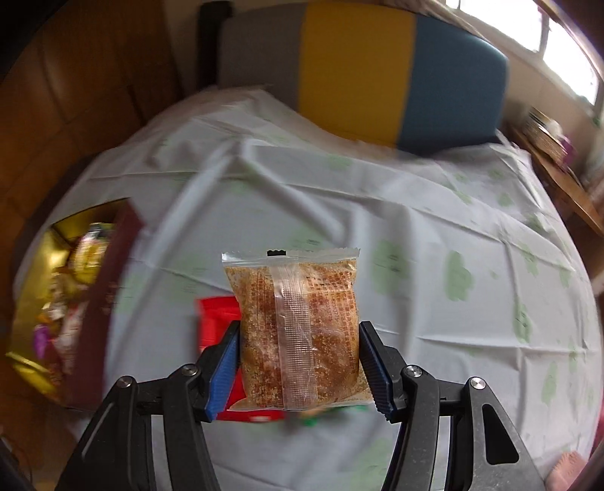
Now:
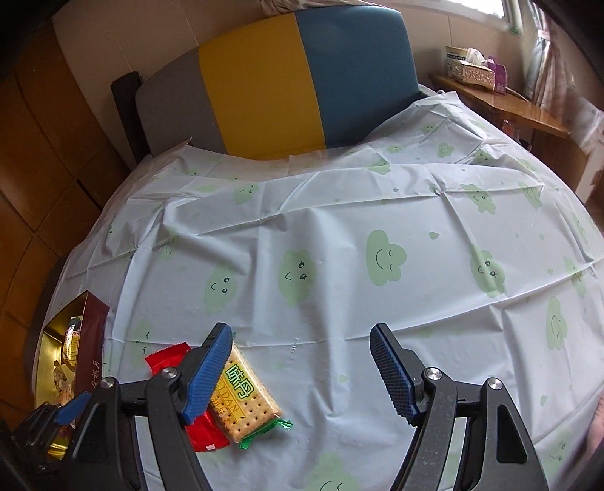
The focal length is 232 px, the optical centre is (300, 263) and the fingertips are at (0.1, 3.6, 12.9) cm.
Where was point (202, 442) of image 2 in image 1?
[249, 413]
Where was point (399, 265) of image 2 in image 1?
[467, 289]
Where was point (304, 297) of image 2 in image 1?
[394, 289]
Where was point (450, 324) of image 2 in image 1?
[490, 352]
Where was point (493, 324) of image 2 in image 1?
[515, 364]
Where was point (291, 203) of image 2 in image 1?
[389, 194]
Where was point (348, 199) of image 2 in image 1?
[437, 213]
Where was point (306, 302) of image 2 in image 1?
[396, 295]
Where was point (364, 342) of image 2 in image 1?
[433, 345]
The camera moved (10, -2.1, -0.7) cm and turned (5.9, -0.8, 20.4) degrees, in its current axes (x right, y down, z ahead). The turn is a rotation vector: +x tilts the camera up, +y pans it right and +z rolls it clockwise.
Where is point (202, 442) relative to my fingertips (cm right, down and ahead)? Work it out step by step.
Match in image 1: (249, 413)
Lens distortion: too large to triangulate
Depth ~ 15.2 cm
Right of the camera ~ -8.9 cm
Down from the camera ~ 16.5 cm
From the fingertips = (right, down, depth) - fingertips = (-8.9, 16.5, 15.2) - (0.1, 3.6, 12.9) = (-9.0, 12.9, 2.3) cm
Would closing now pinch that exact spot? no
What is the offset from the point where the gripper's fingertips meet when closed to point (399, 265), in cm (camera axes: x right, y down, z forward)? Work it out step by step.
Match in image 1: (467, 289)
Lens distortion: too large to triangulate
Depth ~ 22.4 cm
Right of the camera ~ 10.2 cm
Down from the camera ~ 0.2 cm
From the fingertips = (right, down, depth) - fingertips = (10.2, 0.2, 22.4) - (0.1, 3.6, 12.9) = (10.1, -3.4, 9.5) cm
Would closing now pinch that exact spot? no
